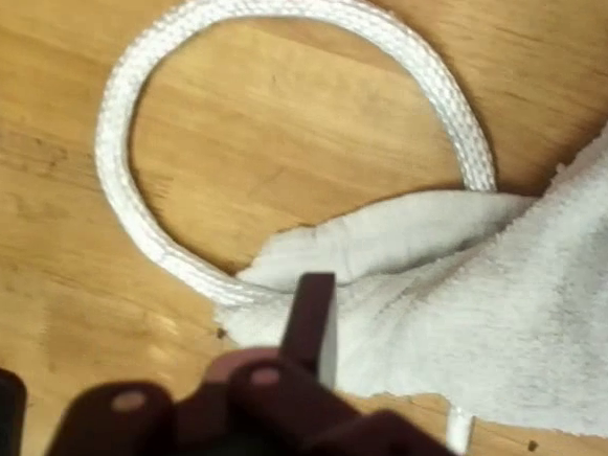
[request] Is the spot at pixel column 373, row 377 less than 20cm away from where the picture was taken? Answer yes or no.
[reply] no
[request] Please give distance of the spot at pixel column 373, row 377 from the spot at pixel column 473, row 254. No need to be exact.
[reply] 8cm
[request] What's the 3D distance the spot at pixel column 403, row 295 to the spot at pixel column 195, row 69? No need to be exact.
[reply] 13cm
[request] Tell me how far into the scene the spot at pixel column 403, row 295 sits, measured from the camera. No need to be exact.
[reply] 31cm
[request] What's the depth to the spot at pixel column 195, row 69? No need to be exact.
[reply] 34cm
